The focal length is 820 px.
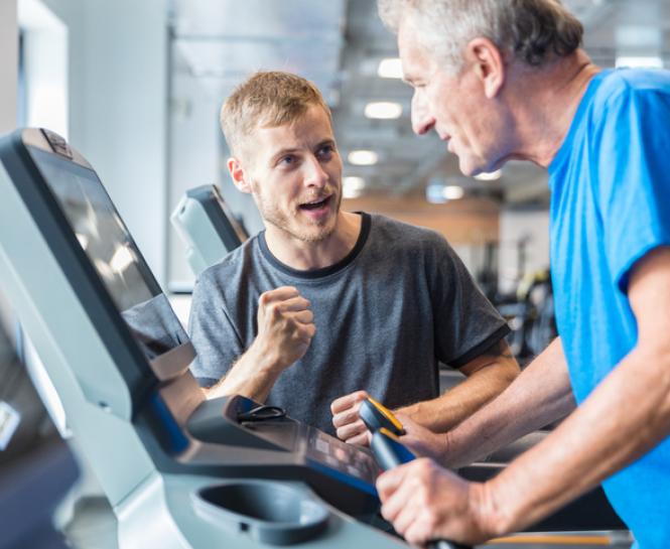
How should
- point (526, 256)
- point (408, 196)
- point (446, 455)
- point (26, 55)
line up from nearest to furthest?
point (446, 455) → point (26, 55) → point (526, 256) → point (408, 196)

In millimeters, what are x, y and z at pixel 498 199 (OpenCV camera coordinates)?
(4314, -1971, 21594)

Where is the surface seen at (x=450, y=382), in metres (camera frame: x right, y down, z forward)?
(0.36, 0.33, 2.53)

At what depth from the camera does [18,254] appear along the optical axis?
2.80 feet

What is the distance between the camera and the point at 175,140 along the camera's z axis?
6586 millimetres

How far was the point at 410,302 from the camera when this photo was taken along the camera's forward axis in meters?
1.64

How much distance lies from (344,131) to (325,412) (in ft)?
31.1

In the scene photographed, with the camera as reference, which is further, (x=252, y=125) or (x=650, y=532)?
(x=252, y=125)

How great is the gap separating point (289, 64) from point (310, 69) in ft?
1.41

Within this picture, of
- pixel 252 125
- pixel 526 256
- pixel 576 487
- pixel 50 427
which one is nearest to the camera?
pixel 576 487

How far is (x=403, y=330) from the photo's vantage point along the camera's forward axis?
5.31 ft

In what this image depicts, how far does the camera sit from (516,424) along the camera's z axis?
135 centimetres

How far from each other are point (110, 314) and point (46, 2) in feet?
10.5

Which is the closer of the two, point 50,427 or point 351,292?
point 50,427

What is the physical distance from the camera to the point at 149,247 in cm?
461

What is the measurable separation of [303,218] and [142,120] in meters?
3.16

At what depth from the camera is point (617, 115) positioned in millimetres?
912

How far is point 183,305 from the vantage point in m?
4.45

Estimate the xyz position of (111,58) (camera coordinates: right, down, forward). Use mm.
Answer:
(-1206, -1163, 4406)

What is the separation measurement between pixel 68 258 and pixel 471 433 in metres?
0.75

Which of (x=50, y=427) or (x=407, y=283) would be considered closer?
(x=50, y=427)

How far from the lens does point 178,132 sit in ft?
21.9

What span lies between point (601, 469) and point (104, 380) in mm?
516
